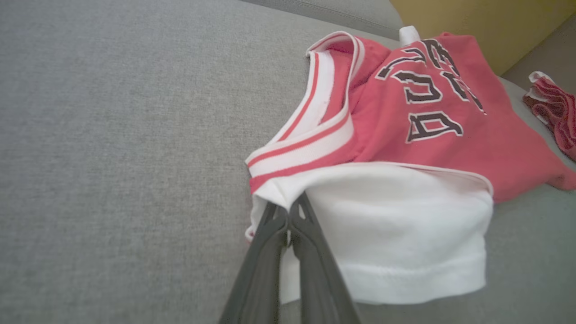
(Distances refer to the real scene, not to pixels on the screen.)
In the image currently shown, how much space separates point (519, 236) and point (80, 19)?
413mm

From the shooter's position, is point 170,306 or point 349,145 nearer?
point 170,306

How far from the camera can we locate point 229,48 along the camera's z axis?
0.193 m

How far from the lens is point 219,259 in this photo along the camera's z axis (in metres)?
0.109

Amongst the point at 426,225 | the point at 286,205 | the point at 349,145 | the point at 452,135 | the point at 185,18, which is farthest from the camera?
the point at 185,18

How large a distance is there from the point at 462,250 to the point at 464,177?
0.040 metres

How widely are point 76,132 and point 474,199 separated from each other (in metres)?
0.225

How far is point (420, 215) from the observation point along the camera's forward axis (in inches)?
4.22

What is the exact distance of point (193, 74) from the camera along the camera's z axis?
0.164m

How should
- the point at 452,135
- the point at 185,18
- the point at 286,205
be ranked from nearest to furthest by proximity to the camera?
1. the point at 286,205
2. the point at 452,135
3. the point at 185,18

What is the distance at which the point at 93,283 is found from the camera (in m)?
0.090

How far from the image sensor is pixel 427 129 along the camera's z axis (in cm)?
18.7

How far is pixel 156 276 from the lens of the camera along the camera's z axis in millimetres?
98

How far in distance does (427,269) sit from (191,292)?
0.116m

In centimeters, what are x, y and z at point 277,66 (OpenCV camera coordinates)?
(-0.9, -9.5, 19.8)

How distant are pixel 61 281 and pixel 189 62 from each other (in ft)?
0.513

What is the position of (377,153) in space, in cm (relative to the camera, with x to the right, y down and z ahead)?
(6.0, -1.2, 14.6)

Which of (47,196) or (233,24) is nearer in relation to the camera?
(47,196)

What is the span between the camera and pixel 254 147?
0.474 ft

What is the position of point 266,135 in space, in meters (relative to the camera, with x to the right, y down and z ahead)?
(-0.015, -0.025, 0.152)

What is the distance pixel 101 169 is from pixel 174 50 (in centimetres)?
11.5

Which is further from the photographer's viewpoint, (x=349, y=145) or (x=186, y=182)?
(x=349, y=145)

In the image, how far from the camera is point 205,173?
0.416 ft
